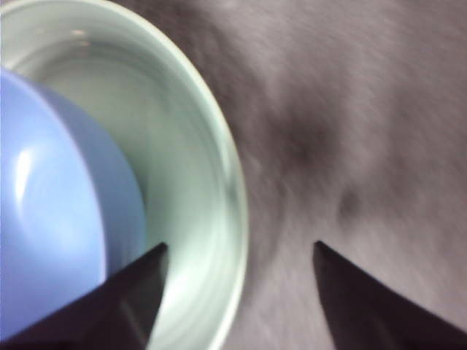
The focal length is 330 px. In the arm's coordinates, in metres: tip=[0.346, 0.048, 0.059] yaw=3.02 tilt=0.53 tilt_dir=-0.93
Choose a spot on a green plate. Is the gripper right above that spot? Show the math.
Green plate: pixel (220, 145)
Going straight down, the gripper lands at: (266, 238)
Error right in the image ≈ -0.017 m
Error up in the image ≈ 0.042 m
Image right, in the arm's axes = (cos(yaw), sin(yaw)) = (cos(3.02), sin(3.02)) = (-0.993, 0.121)
Image up, in the arm's axes = (-sin(yaw), cos(yaw)) = (-0.121, -0.993)
Move = error right * image right + error up * image up = -0.017 * (-0.993, 0.121) + 0.042 * (-0.121, -0.993) = (0.012, -0.044) m
Target = tip + move = (0.346, 0.048) + (0.012, -0.044) = (0.358, 0.004) m
Distance to move = sqrt(0.012^2 + (-0.044)^2) = 0.046 m
Lined up (within 0.02 m)? 0.046 >= 0.02, so no
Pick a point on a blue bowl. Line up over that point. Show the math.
Blue bowl: pixel (52, 204)
Going straight down, the gripper lands at: (266, 238)
Error right in the image ≈ -0.109 m
Error up in the image ≈ 0.013 m
Image right, in the arm's axes = (cos(yaw), sin(yaw)) = (cos(3.02), sin(3.02)) = (-0.993, 0.121)
Image up, in the arm's axes = (-sin(yaw), cos(yaw)) = (-0.121, -0.993)
Move = error right * image right + error up * image up = -0.109 * (-0.993, 0.121) + 0.013 * (-0.121, -0.993) = (0.107, -0.026) m
Target = tip + move = (0.346, 0.048) + (0.107, -0.026) = (0.453, 0.022) m
Distance to move = sqrt(0.107^2 + (-0.026)^2) = 0.110 m
Lined up to begin with (within 0.02 m)? 0.110 >= 0.02, so no
